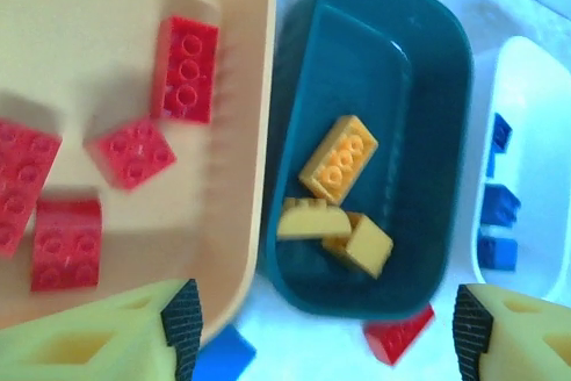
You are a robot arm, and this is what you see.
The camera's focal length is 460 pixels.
Input: Sweeping sideways from the photo's centre, which direction gets you to the edge without ever passing the long red lego located at (13, 163), right or left?
(a) right (b) left
Output: a
Input: If something moved straight from the lens to each object at the same pace, which trip, to the yellow brick located at (340, 157) or the long red lego located at (13, 163), would be slower?
(a) the long red lego (b) the yellow brick
Output: b
Input: Which direction, left or right from the camera's perspective, does the long red lego located at (13, 163) travel if someone pushes it directly toward the yellow brick located at (340, 157)?
(a) left (b) right
Output: b
